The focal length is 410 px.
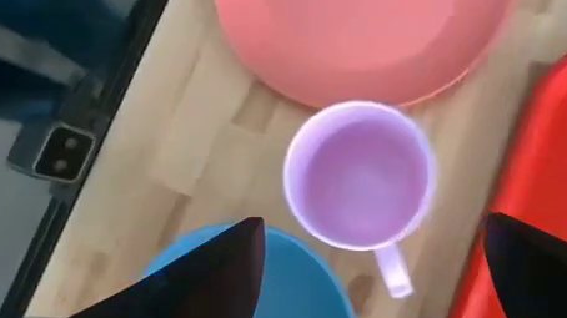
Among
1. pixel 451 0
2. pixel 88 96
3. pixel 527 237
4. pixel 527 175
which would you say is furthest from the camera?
pixel 88 96

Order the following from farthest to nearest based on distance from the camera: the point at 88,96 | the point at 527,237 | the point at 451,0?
the point at 88,96 > the point at 451,0 > the point at 527,237

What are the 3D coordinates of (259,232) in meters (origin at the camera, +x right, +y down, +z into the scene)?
(-0.005, 0.018, 0.099)

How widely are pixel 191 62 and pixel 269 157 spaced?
108 mm

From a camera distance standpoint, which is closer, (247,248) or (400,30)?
(247,248)

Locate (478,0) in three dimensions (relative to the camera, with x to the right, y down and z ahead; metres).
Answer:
(0.158, -0.129, 0.313)

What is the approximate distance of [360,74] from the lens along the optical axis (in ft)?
1.066

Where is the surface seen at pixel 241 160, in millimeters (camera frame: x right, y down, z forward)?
(-32, 1, 335)

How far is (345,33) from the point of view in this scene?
33.3 centimetres

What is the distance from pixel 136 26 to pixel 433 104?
0.264 metres

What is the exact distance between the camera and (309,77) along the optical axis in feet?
1.095

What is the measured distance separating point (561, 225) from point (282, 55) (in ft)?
0.824

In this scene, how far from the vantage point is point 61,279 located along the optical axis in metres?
0.351

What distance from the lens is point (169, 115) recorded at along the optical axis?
0.355m

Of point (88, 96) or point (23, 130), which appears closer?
point (23, 130)

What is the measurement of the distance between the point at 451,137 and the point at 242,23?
0.198 meters

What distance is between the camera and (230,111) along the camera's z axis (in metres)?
0.344

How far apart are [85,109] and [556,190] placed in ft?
1.214

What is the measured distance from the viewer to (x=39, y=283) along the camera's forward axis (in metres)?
0.356

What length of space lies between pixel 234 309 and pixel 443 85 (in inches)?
10.58

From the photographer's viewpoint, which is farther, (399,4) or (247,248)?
(399,4)

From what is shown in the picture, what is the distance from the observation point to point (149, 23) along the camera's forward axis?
37.4 centimetres

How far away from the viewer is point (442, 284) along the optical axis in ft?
0.937
